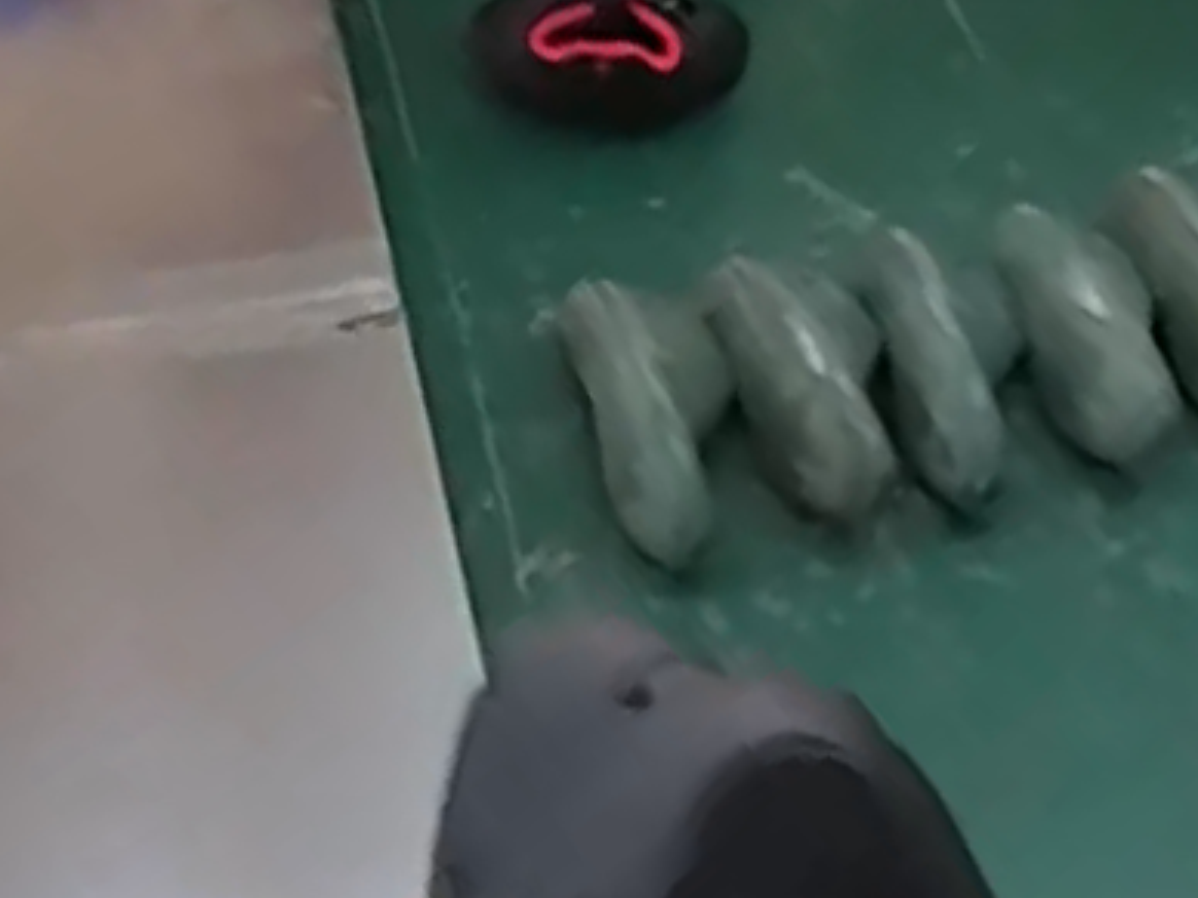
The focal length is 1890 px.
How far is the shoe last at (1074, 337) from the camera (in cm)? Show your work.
Endpoints: (1037, 207), (1122, 471)
Real size ≈ 12.6 cm
Size in pixels = √((1122 − 1037)² + (471 − 207)²) = 277 px
Depth = focal length × real size ÷ size in pixels = 1890 × 12.6 ÷ 277 = 86.0 cm
